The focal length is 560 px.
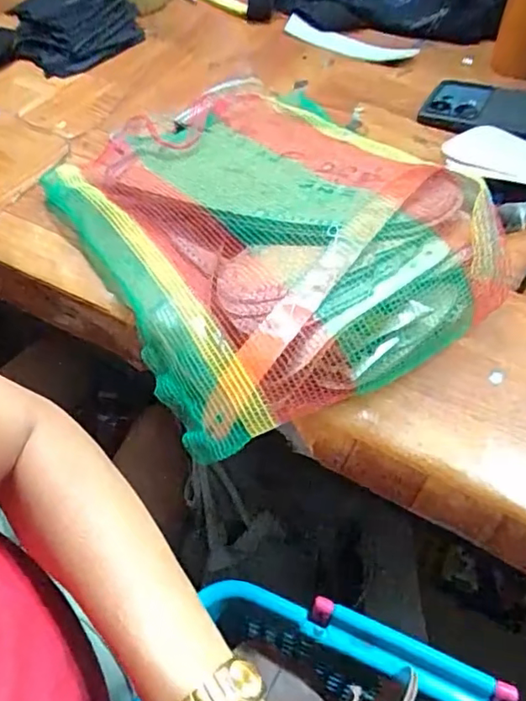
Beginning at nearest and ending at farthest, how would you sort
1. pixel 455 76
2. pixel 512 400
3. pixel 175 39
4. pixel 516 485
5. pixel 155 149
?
pixel 516 485 < pixel 512 400 < pixel 155 149 < pixel 455 76 < pixel 175 39

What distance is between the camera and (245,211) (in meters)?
0.45

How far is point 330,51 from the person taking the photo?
71.7 cm

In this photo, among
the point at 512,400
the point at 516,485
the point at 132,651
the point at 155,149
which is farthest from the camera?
the point at 155,149

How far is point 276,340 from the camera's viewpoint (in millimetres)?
374

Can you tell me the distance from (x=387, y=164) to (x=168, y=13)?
0.50 m

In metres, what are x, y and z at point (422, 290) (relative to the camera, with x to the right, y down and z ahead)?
(0.107, -0.040, 0.394)

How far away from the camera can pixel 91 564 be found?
27.8cm

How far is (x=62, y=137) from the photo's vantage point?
1.972ft

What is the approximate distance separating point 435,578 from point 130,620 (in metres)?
0.58

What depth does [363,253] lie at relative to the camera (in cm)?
40.3

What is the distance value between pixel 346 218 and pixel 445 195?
0.260 ft

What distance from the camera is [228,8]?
2.558 ft

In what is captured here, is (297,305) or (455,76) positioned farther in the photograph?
(455,76)

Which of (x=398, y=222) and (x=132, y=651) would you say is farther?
(x=398, y=222)

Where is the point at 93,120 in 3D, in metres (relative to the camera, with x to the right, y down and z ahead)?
(-0.191, -0.256, 0.629)

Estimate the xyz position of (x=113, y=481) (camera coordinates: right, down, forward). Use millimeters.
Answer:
(-89, 78, 323)

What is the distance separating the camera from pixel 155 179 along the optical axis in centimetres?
50.1

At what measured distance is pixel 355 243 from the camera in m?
0.41

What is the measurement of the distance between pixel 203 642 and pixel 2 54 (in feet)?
2.43

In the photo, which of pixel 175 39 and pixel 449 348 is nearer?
pixel 449 348

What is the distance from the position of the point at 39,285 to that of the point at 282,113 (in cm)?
29.3

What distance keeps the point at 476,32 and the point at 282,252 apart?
48.6 cm
